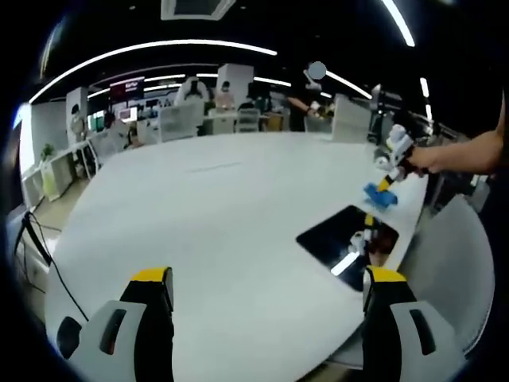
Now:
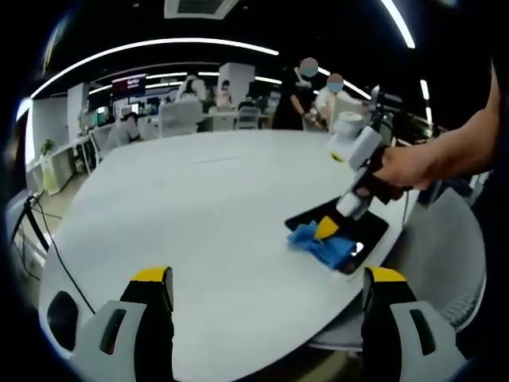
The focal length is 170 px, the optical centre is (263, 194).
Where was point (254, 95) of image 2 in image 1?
[253, 96]
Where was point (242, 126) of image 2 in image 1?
[242, 127]
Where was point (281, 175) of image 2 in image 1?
[287, 183]
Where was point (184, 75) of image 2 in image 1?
[183, 77]
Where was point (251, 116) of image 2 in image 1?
[252, 117]
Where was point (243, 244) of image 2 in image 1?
[255, 265]
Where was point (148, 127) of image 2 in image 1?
[147, 131]
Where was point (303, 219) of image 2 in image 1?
[313, 233]
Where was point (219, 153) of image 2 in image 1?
[221, 160]
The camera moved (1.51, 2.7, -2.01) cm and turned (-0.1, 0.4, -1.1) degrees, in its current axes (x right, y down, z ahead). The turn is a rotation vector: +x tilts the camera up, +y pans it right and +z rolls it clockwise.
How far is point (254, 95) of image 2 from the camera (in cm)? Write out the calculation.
In image 1: (253, 96)
Lens distortion: too large to triangulate
Depth by eye ≈ 398.3 cm
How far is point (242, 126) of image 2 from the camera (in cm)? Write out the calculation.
In image 1: (242, 127)
Lens distortion: small
Without the rotation = (242, 127) rotated by (0.1, -0.4, 1.1) degrees = (242, 126)
Parallax in x = 242 - 242 = 0 px, too small to triangulate
Depth by eye ≈ 318.0 cm
